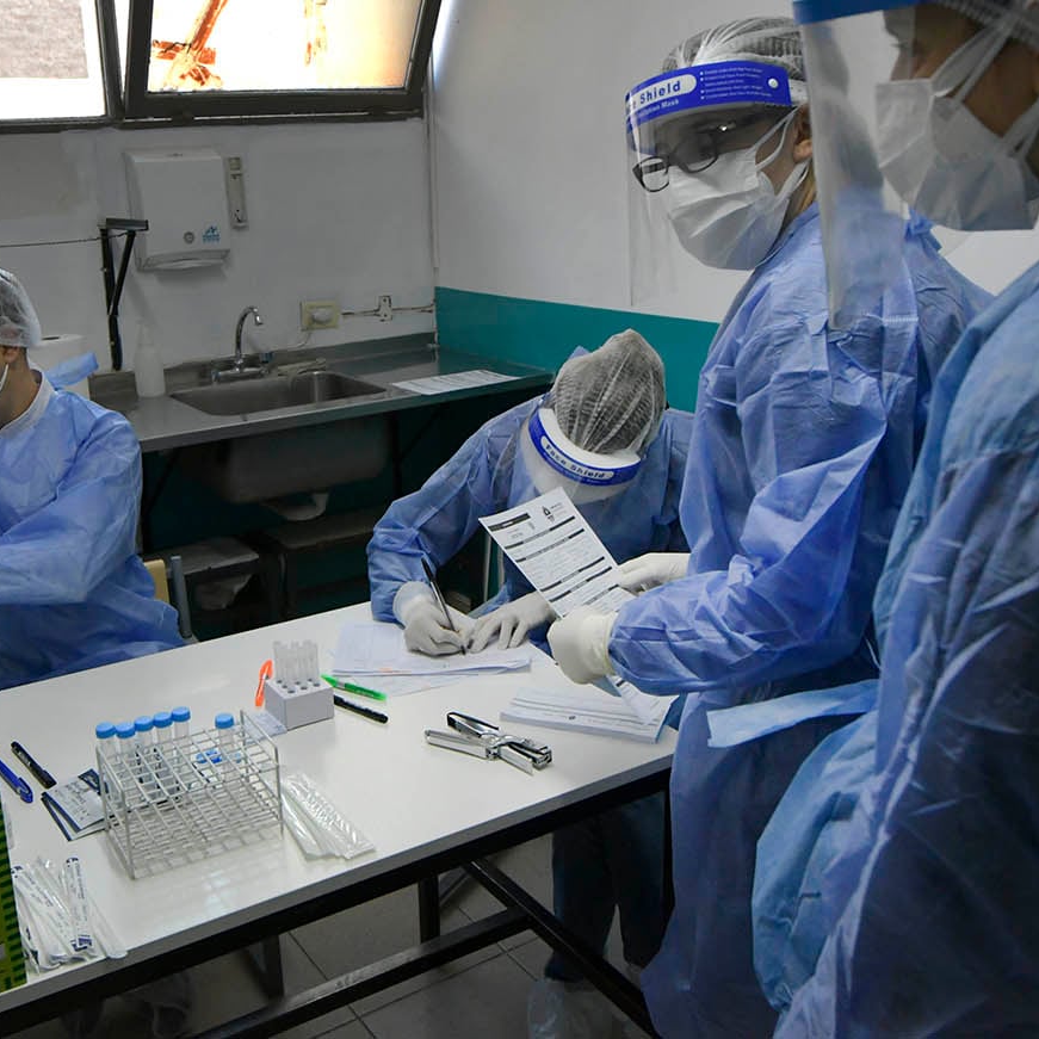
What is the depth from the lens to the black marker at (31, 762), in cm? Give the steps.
Opposite edges: (11, 742), (53, 787)
Physical span across the line of sight ~ 8.2 cm
Apparent span = sqrt((53 - 11)**2 + (787 - 742)**2) = 62 px
Focal length ~ 1080 px
Distance from the camera = focal length * physical span / apparent span = 1080 * 8.2 / 62 = 142.8 cm
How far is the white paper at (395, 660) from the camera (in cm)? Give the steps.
Opposite edges: (331, 652), (535, 652)
Physical span across the line of sight ~ 33.1 cm
Apparent span = 535 - 331 = 204 px
Distance from the camera = focal length * physical span / apparent span = 1080 * 33.1 / 204 = 175.2 cm
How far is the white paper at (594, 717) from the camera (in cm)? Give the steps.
Opposite edges: (510, 701), (663, 723)
Physical span across the line of sight ~ 22.4 cm
Apparent span = sqrt((663 - 510)**2 + (723 - 701)**2) = 155 px
Distance from the camera = focal length * physical span / apparent span = 1080 * 22.4 / 155 = 156.1 cm
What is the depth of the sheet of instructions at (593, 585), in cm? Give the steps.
Opposite edges: (517, 505), (667, 714)
Physical span across the line of sight ~ 40.9 cm
Apparent span = sqrt((667 - 517)**2 + (714 - 505)**2) = 257 px
Distance from the camera = focal length * physical span / apparent span = 1080 * 40.9 / 257 = 171.9 cm
